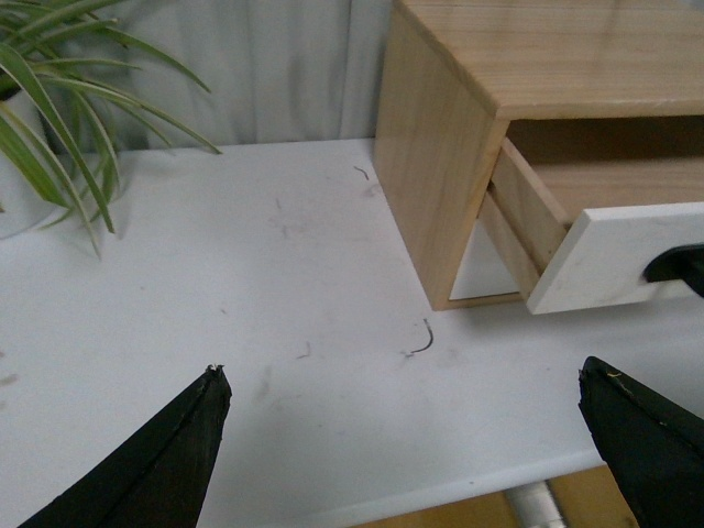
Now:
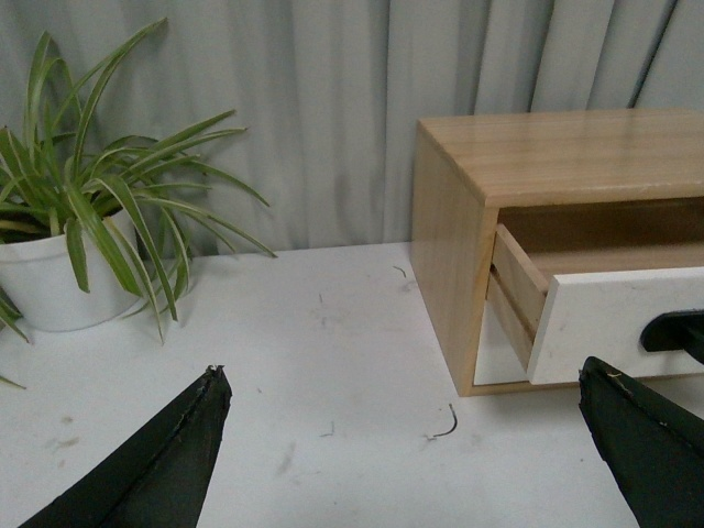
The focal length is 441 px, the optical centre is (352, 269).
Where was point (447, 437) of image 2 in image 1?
[424, 353]
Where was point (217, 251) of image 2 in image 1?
[147, 144]
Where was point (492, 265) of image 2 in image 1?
[490, 183]
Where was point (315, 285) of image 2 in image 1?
[269, 188]
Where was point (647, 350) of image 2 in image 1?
[646, 280]
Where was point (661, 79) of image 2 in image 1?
out of view
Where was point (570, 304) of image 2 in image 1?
[595, 240]
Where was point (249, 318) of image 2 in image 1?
[198, 227]
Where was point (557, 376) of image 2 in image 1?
[559, 307]
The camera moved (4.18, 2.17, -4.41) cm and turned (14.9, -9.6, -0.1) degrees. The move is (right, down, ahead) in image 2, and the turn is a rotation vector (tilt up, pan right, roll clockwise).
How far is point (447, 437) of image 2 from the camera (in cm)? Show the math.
Match in image 1: (424, 353)
Lens distortion: small
With the camera's turn undone = (424, 353) rotated by (-14.9, 9.6, 0.1) degrees = (514, 489)
Disparity in x = 514 - 447 = 67 px
Pixels from centre = 514 - 352 = 162 px
Depth = (focal length * move right - pixels from centre * move ahead) / disparity = (441 * 4.18 - 162 * (-4.41)) / 67 = (1843.38 - (-714.42)) / 67 = 2557.8 / 67 = 38.2 cm
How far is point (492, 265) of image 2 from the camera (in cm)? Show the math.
Match in image 1: (490, 183)
Lens distortion: small
With the camera's turn undone = (490, 183) rotated by (-14.9, 9.6, 0.1) degrees = (574, 297)
Disparity in x = 574 - 492 = 82 px
Pixels from centre = 574 - 352 = 222 px
Depth = (focal length * move right - pixels from centre * move ahead) / disparity = (441 * 4.18 - 222 * (-4.41)) / 82 = (1843.38 - (-979.02)) / 82 = 2822.4 / 82 = 34.4 cm
